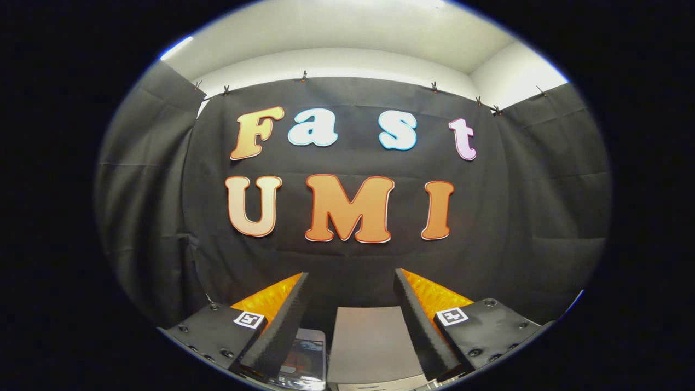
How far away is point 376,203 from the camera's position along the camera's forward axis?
73.0 centimetres

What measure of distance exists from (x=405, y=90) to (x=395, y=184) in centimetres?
65.8

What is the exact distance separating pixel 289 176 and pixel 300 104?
0.441m

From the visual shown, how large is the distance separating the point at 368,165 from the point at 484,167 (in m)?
0.675

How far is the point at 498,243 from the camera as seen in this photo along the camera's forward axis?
71.1 centimetres

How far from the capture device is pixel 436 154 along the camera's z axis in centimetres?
75.6

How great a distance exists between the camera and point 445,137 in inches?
30.21

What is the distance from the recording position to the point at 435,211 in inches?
28.83

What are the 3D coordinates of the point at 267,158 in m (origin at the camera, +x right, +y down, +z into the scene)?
(-0.370, -0.197, 0.744)

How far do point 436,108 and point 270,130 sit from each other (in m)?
0.908

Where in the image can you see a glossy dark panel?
(305,354)

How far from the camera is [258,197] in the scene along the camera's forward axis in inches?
28.70

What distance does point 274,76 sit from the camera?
0.807m

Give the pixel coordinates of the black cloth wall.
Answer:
(517,217)

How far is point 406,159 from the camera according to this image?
75.0cm

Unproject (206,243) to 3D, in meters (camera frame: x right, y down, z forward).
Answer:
(-0.771, 0.290, 0.683)
